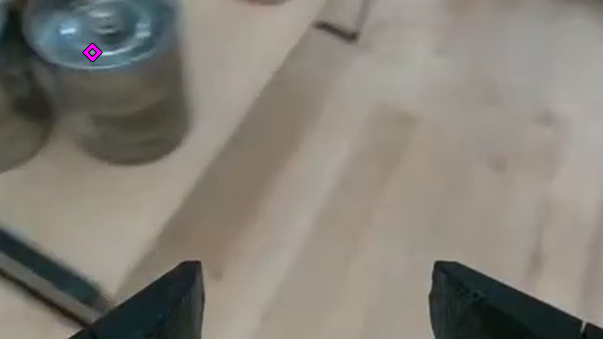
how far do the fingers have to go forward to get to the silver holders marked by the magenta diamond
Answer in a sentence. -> The remaining forward travel before the fingers are even with the silver holders marked by the magenta diamond is 0.168 meters.
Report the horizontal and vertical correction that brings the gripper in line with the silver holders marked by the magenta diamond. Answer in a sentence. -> Lining the jaws up with the silver holders marked by the magenta diamond requires a translation of 0.096 meters to the left and 0.030 meters up.
